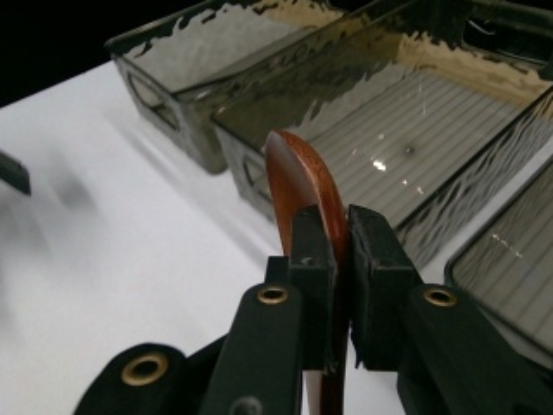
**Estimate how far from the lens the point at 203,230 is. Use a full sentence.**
From the lens, the point at 203,230 is about 292 millimeters away.

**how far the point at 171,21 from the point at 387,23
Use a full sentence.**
distance from the point at 171,21 to the point at 387,23 is roughly 219 millimeters

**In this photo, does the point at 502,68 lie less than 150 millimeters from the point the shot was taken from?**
no

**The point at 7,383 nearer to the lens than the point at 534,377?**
no

